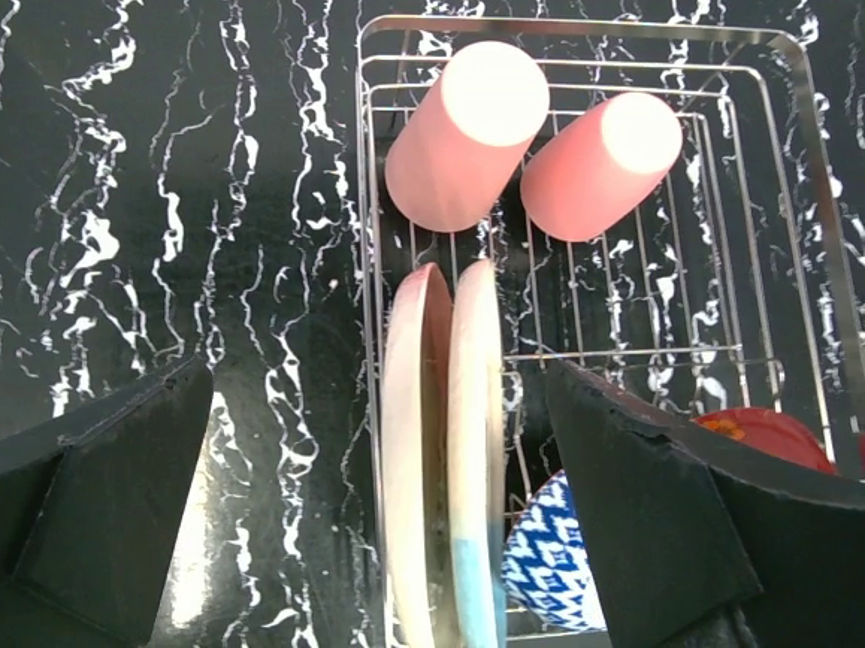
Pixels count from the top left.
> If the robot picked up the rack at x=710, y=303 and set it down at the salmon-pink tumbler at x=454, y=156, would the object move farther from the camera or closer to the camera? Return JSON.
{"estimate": "closer"}
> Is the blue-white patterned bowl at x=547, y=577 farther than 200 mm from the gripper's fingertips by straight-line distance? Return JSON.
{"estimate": true}
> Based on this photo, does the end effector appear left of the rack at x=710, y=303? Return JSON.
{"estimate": true}
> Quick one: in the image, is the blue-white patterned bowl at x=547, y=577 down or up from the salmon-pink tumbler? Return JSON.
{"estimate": "down"}
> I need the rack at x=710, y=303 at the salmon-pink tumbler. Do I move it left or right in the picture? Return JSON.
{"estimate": "left"}
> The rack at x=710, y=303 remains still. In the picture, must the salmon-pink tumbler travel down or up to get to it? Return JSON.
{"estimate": "down"}
